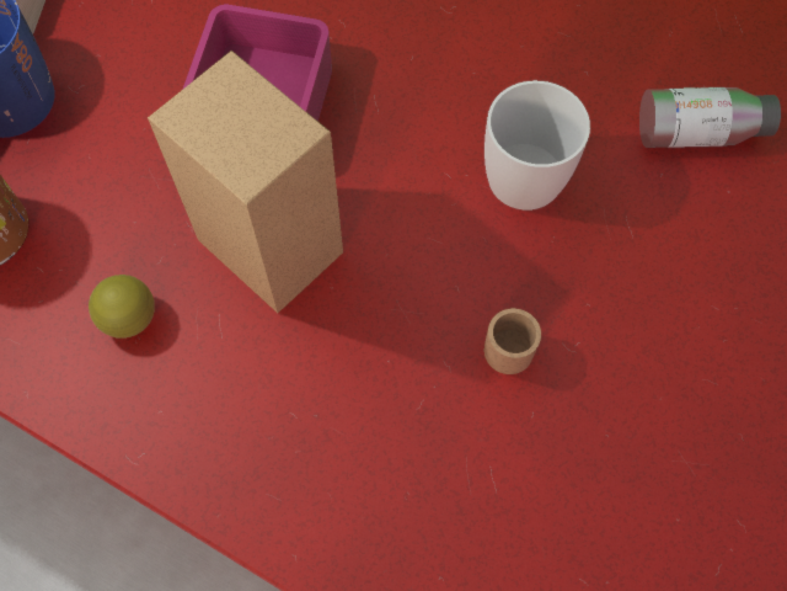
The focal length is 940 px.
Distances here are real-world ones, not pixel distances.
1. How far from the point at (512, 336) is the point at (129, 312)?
25.7 cm
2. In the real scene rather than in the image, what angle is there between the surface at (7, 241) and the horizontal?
90°
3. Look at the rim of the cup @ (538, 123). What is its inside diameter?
6.5 cm
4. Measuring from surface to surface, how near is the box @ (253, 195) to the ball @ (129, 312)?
5.2 cm
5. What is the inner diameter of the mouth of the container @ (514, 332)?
2.8 cm
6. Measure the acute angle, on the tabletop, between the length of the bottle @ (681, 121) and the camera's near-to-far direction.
88°
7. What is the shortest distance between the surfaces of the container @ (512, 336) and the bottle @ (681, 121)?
17.2 cm
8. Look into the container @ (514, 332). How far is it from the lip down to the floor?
3.0 cm
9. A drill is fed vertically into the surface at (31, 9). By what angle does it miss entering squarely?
90°
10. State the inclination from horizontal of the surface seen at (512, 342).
0°
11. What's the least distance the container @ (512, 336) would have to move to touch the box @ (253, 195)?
12.0 cm
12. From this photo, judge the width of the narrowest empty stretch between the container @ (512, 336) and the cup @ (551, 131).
8.8 cm
